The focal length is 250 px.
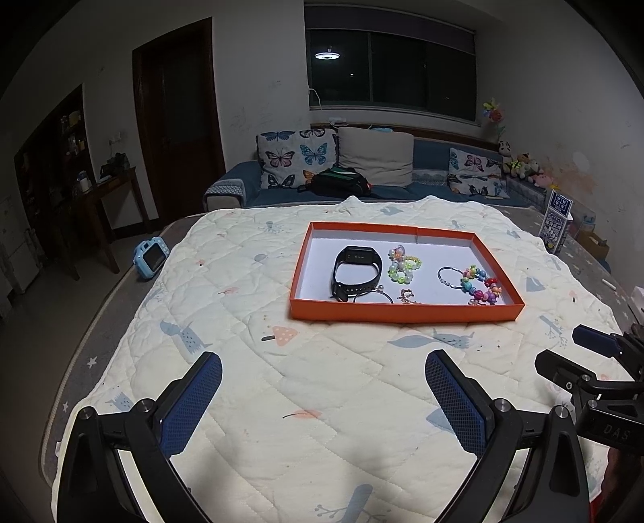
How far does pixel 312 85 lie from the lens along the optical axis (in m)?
2.027

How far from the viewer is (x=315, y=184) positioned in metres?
1.611

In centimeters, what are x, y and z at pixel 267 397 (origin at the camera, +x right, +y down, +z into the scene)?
(-5.1, 10.8, 20.5)

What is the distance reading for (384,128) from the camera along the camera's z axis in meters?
1.785

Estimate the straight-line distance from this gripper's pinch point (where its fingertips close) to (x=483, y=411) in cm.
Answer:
9.0

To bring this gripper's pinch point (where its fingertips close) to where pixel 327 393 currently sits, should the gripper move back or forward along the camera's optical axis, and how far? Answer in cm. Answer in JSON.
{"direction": "forward", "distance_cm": 7.7}

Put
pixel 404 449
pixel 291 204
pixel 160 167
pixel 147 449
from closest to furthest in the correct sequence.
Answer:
pixel 147 449, pixel 404 449, pixel 291 204, pixel 160 167

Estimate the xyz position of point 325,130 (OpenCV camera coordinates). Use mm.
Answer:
(18, -1161, 1666)

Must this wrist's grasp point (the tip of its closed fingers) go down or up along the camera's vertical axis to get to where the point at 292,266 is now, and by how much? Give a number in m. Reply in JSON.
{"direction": "up", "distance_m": 0.055}

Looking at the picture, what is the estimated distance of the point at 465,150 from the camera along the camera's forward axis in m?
1.756

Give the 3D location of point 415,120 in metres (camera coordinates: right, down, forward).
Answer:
(1.016, -1.754, 2.170)

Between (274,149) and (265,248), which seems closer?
(265,248)

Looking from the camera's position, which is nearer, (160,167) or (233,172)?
(233,172)

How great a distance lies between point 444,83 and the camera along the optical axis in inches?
77.58

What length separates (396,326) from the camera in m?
0.268

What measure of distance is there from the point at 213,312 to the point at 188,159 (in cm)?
229.0

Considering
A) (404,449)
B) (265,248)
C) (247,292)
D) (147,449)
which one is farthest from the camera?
(265,248)

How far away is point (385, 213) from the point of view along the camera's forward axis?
0.512 m

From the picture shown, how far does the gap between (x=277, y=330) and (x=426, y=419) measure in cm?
17.8

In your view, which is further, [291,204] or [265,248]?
[291,204]

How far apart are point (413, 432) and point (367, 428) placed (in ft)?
0.133

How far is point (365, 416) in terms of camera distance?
0.188m

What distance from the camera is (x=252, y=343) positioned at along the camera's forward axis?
0.832 feet

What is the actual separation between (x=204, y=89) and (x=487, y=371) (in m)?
2.544

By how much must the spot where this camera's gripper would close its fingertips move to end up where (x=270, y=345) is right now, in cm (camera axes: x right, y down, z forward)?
(-5.5, 3.4, 12.1)

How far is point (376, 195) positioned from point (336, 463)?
1643 mm

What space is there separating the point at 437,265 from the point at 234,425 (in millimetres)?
345
